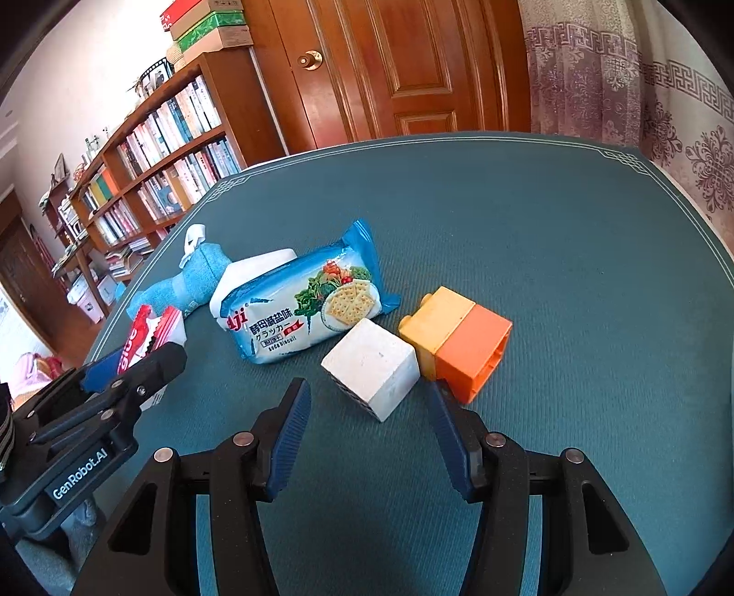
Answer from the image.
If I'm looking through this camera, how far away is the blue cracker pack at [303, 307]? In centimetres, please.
14.0 centimeters
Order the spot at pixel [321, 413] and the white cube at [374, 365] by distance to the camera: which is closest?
the white cube at [374, 365]
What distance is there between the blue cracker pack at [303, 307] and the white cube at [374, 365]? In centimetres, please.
5.1 centimeters
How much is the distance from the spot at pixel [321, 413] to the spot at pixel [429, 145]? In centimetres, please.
33.9 centimeters
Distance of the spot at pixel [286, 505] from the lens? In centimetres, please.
10.6 centimeters
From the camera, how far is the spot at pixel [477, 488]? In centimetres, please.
6.0 centimeters
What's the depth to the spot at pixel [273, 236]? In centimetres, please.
25.4 centimeters
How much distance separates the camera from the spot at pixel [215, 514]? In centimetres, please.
4.5 centimeters
